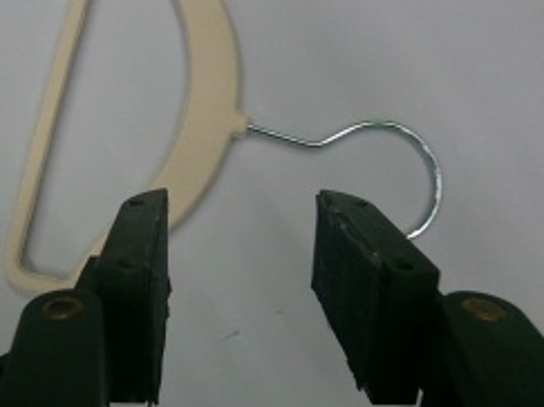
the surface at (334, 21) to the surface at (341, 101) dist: 3.3 cm
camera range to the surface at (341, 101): 19.3 cm
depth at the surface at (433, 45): 20.1 cm
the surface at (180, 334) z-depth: 17.6 cm
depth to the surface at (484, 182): 19.7 cm
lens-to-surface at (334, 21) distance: 19.6 cm
